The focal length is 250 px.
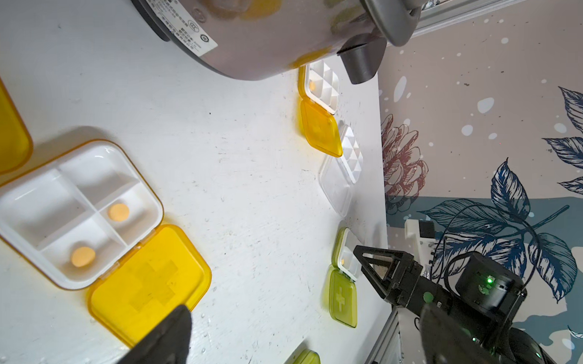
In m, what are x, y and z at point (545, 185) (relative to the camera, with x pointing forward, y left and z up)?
(0.483, -0.520, -0.006)

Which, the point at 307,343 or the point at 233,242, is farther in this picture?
the point at 307,343

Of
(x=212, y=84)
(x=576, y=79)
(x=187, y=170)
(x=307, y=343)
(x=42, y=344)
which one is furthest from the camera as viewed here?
(x=576, y=79)

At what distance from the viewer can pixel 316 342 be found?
0.382 metres

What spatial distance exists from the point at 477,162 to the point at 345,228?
377 millimetres

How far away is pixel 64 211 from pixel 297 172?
0.805 ft

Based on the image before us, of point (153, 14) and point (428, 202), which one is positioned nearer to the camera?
point (153, 14)

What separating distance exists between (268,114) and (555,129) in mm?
580

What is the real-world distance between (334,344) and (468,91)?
59.1 cm

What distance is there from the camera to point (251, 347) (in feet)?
0.918

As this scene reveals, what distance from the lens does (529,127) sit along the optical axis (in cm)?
49.4

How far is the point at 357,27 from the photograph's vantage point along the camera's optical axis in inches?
5.92

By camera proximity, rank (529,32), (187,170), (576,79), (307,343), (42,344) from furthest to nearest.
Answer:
(529,32) → (576,79) → (307,343) → (187,170) → (42,344)

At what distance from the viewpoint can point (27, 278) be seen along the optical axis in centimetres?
14.9

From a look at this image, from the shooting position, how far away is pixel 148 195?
18.7 centimetres

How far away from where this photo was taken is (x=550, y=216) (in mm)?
482

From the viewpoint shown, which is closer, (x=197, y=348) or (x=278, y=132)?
(x=197, y=348)

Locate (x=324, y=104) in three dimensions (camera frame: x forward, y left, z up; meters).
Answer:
(0.387, -0.053, 0.115)

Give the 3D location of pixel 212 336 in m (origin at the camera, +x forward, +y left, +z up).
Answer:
(0.242, 0.073, -0.135)

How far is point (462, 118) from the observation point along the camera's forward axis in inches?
22.59

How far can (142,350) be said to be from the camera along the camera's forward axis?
0.075 m

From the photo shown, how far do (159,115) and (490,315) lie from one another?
1.494ft

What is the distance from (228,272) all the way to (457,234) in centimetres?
58.8
